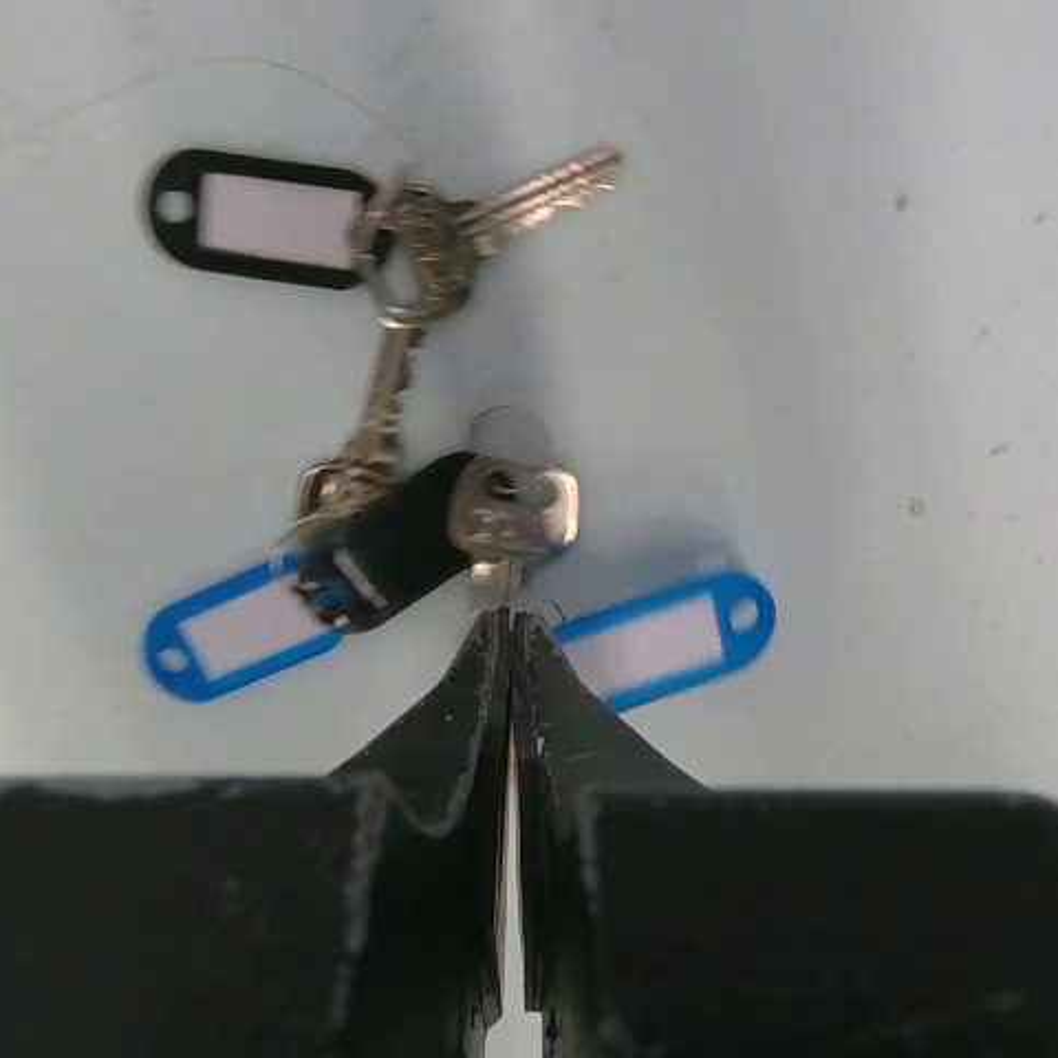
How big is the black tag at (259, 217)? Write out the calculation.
Physical size: about 4.0 cm
Edges: (149, 203), (348, 230)
Apparent size = sqrt((348 - 149)^2 + (230 - 203)^2) = 201 px
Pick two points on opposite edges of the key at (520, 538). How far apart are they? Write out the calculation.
Physical size: about 2.5 cm
Edges: (449, 527), (568, 546)
Apparent size = sqrt((568 - 449)^2 + (546 - 527)^2) = 121 px
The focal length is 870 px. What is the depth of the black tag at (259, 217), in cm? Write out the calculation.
Distance = focal length * physical size / apparent size = 870 * 4.0 / 201 = 17.3 cm
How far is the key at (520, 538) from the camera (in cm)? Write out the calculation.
Distance = focal length * physical size / apparent size = 870 * 2.5 / 121 = 18.0 cm
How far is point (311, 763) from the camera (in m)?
0.19
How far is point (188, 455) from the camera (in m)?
0.18
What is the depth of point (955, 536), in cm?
17.6
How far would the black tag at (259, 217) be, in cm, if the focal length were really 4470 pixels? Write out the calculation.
Distance = focal length * physical size / apparent size = 4470 * 4.0 / 201 = 89.0 cm
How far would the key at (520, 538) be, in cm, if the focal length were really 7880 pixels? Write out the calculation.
Distance = focal length * physical size / apparent size = 7880 * 2.5 / 121 = 162.8 cm
